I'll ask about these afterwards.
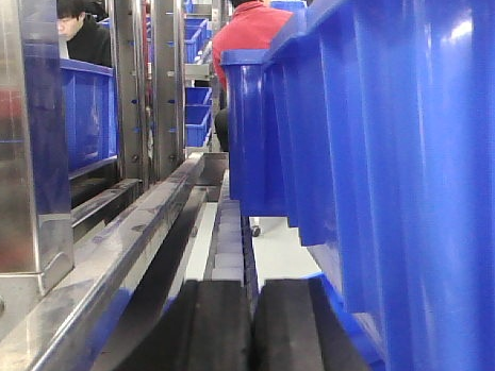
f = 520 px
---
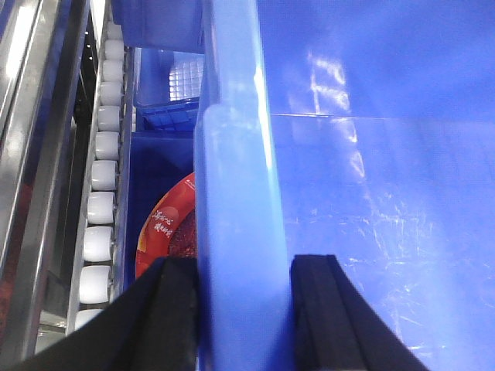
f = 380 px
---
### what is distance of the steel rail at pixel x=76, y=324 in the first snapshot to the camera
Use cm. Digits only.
23.9

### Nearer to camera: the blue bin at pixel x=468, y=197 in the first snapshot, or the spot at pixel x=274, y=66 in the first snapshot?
blue bin at pixel x=468, y=197 in the first snapshot

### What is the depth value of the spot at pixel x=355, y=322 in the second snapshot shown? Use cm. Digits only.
7.7

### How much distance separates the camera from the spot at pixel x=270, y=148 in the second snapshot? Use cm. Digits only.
10.3

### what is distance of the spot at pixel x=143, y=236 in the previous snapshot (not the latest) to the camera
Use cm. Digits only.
39.3

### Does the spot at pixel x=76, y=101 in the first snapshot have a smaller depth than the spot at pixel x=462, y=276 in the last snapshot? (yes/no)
no

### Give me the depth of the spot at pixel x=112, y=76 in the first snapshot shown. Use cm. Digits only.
89.8

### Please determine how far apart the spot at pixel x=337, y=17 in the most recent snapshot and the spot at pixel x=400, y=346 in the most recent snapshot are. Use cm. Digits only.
21.4

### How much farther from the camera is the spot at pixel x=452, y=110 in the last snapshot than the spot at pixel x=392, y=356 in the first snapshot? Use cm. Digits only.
12.6

